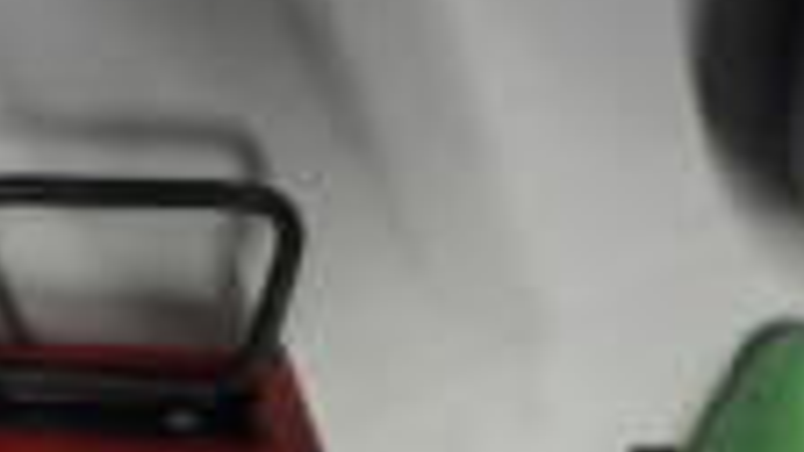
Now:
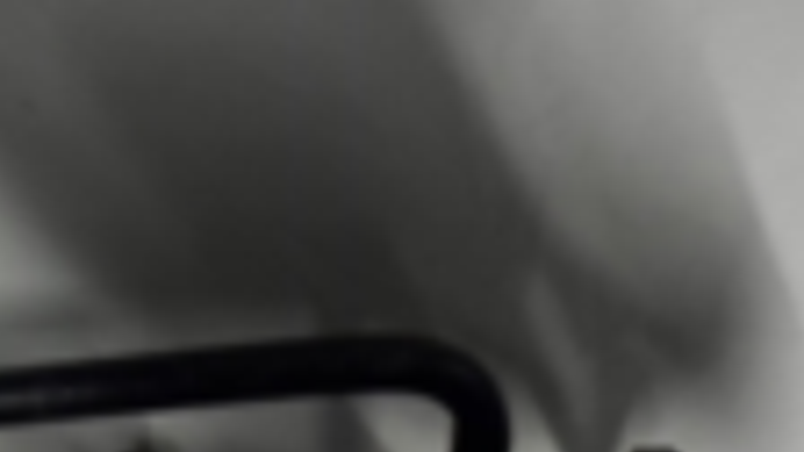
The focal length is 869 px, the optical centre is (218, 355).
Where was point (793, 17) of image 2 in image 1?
[446, 74]
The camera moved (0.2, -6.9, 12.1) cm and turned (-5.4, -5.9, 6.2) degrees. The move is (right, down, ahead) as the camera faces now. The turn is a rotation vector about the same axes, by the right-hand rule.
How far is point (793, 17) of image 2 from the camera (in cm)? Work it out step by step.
Same point in image 1: (446, 74)
Lens distortion: small
Corrected for the turn = (446, 74) rotated by (5.4, 5.9, -6.2) degrees = (516, -60)
Shift in x = 516 - 793 = -277 px
Pixels from centre = 516 - 218 = 298 px
Depth = (focal length * move right - pixels from centre * move ahead) / shift = (869 * 0.2 - 298 * 12.1) / (-277) = (173.8 - 3605.8) / (-277) = -3432 / (-277) = 12.4 cm
